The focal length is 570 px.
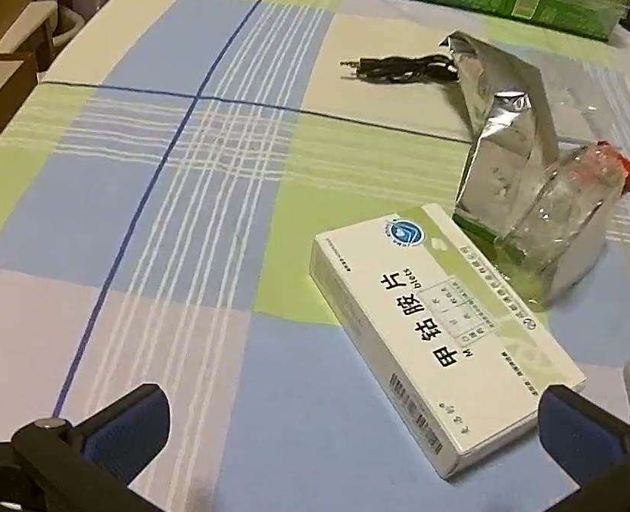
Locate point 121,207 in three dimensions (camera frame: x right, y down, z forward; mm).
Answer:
(-106, -26, 296)

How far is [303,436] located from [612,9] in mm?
535

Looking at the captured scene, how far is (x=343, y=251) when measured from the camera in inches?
9.99

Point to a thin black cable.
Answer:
(397, 67)

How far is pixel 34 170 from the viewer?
31.1cm

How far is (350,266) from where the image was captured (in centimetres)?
24.8

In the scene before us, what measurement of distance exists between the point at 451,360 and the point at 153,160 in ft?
0.684

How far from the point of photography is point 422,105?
393mm

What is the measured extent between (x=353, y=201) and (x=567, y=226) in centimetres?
12.1

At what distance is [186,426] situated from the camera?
0.216 m

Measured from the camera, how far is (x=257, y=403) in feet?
0.742

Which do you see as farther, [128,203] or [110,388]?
[128,203]

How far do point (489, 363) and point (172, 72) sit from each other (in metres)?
0.303

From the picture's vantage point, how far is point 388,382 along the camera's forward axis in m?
0.228

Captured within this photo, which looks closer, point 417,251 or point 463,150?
point 417,251

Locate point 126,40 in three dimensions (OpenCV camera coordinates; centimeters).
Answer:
(-15.5, -17.3, 41.9)

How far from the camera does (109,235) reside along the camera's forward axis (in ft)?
0.922

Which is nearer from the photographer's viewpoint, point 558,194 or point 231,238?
point 558,194
